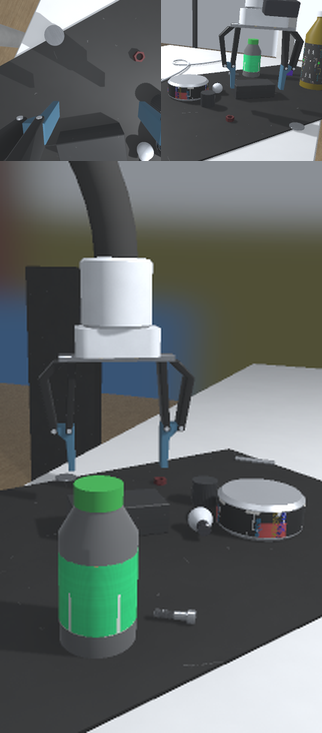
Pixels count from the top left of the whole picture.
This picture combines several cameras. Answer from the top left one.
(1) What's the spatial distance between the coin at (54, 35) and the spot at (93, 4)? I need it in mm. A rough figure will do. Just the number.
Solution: 63
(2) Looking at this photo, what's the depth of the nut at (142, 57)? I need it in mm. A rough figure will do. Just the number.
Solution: 164
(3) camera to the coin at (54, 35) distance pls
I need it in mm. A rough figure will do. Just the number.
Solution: 167
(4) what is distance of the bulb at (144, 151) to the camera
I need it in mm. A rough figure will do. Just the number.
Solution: 173
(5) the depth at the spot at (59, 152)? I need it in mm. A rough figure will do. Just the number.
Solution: 169
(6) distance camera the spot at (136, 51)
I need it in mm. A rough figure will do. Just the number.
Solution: 166
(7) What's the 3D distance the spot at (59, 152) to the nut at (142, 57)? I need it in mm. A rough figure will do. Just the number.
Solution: 166
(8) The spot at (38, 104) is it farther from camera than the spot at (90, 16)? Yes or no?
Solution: yes
